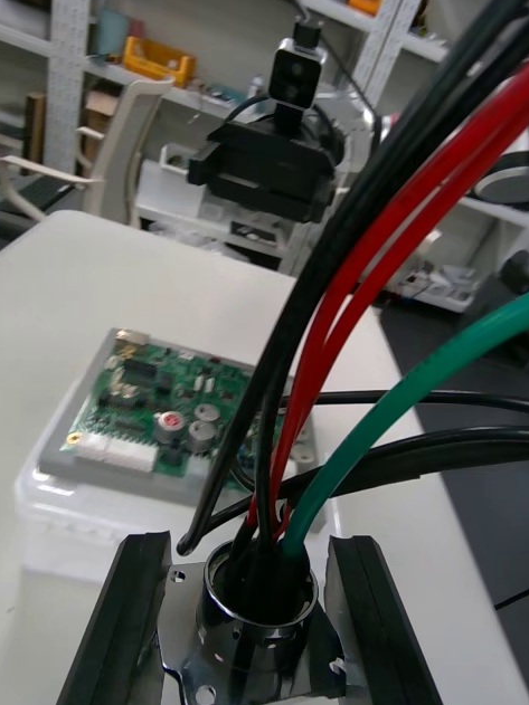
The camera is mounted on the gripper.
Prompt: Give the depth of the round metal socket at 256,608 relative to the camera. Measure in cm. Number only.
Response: 8.9

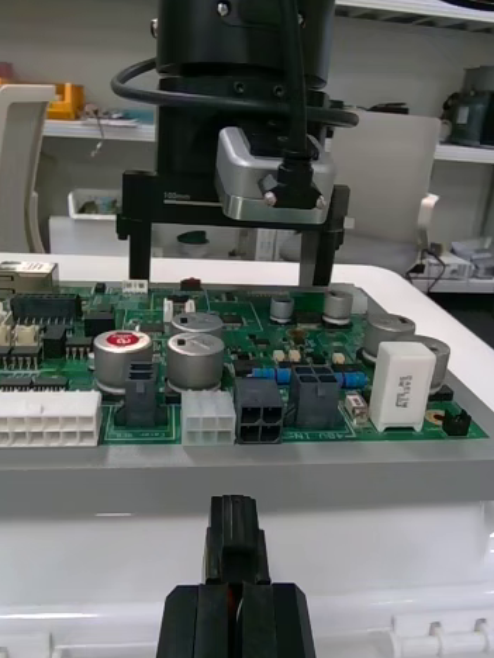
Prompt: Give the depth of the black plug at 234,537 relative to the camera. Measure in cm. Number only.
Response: 11.6

